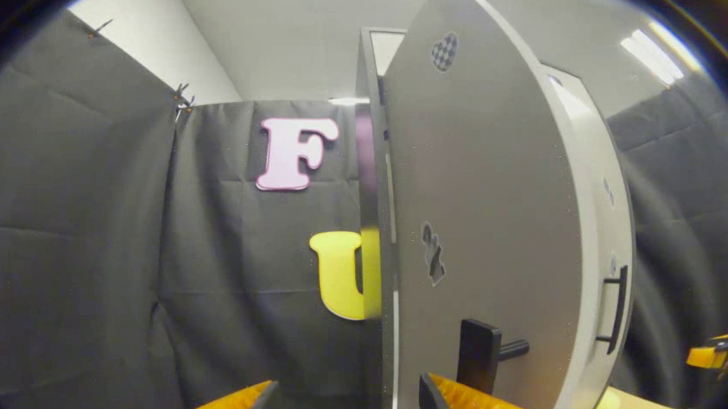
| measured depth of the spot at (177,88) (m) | 0.94 |
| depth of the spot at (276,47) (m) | 1.92 |
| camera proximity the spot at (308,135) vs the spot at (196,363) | spot at (196,363) |
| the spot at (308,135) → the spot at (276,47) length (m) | 1.63 |
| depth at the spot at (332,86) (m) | 2.60 |
